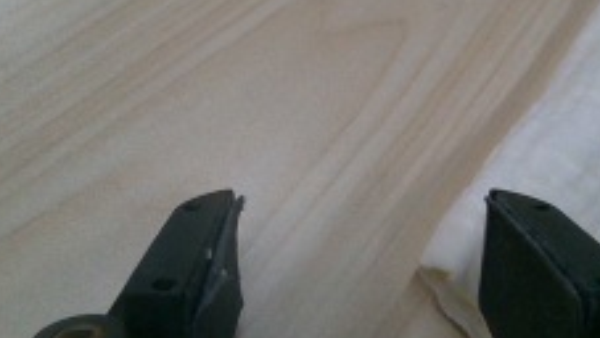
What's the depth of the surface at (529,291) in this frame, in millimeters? 78 mm
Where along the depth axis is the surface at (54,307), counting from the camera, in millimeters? 109 mm
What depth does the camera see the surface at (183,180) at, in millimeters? 127 mm
